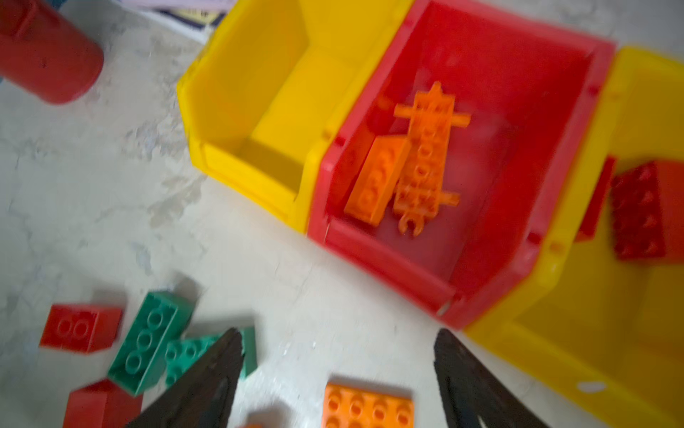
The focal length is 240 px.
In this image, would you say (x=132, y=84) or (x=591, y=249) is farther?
(x=132, y=84)

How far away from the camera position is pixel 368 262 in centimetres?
16.9

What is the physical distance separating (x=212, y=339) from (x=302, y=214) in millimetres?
115

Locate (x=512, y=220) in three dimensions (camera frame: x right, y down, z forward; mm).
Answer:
(99, 5, 137)

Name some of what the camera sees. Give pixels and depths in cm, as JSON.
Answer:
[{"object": "red bin", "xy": [481, 255], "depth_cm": 15.4}, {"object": "orange brick", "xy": [366, 406], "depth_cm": 17.1}]

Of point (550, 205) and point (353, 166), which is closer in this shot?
point (550, 205)

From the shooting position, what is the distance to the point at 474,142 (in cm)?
20.9

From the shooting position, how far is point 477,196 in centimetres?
19.8

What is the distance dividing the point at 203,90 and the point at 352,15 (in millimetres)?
133

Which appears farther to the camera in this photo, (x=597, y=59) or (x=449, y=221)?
(x=449, y=221)

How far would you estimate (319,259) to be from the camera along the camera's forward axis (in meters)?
0.208

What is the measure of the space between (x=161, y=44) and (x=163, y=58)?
0.85 inches

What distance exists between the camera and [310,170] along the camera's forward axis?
0.482 feet

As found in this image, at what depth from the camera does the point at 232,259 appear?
0.217 m

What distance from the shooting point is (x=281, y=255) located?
0.698 feet

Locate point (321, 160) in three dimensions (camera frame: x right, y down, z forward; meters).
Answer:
(-0.010, -0.028, 0.142)

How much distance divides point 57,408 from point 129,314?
0.299 feet

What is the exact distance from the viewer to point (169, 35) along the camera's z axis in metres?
0.292
